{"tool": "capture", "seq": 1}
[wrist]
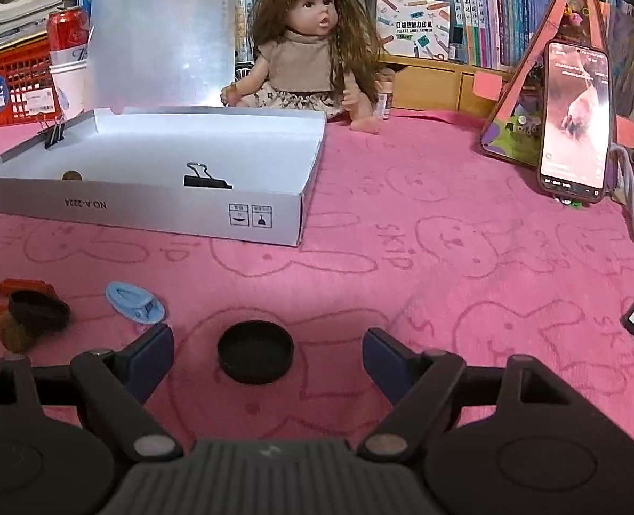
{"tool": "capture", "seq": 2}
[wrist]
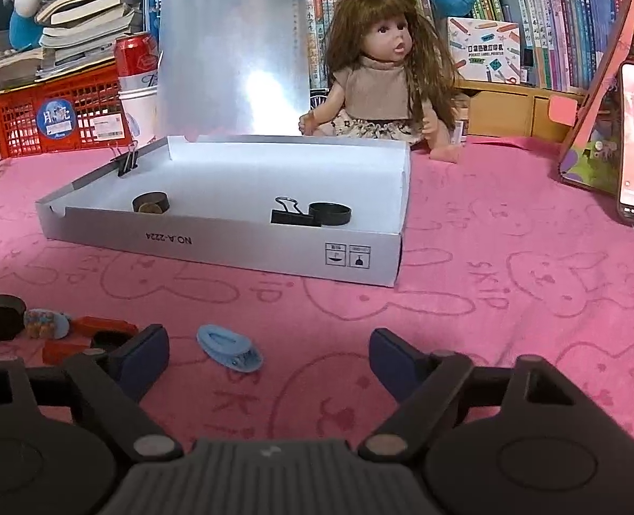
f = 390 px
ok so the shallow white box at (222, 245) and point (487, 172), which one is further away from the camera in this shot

point (487, 172)

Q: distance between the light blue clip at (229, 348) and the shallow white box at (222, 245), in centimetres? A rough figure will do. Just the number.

9

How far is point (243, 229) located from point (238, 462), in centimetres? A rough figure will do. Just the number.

20

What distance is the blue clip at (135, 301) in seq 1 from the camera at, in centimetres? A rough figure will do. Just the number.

18

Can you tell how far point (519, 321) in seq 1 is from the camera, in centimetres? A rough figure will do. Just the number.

20

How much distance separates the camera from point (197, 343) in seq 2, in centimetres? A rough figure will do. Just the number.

19

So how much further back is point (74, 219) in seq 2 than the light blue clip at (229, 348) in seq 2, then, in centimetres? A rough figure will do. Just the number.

9

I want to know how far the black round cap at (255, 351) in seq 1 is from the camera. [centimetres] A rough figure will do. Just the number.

17

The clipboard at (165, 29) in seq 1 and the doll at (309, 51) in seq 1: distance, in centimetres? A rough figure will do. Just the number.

22

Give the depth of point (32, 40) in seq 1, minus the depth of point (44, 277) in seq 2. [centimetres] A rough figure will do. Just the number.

20

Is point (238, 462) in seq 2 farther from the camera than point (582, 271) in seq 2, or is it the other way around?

point (582, 271) in seq 2

